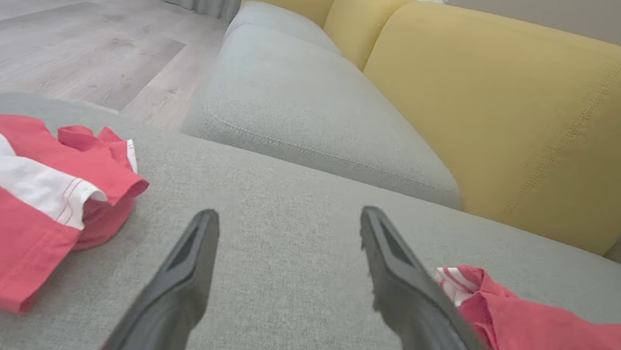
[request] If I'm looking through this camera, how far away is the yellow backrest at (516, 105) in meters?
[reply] 0.74
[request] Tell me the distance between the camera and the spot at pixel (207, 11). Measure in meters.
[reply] 3.47
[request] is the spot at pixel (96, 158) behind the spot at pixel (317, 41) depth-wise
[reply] No.
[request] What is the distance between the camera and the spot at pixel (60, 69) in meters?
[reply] 1.30
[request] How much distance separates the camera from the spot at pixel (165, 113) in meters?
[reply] 1.32
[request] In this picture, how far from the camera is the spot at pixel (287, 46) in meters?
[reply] 1.24
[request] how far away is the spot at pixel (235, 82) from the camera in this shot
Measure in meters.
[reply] 0.73
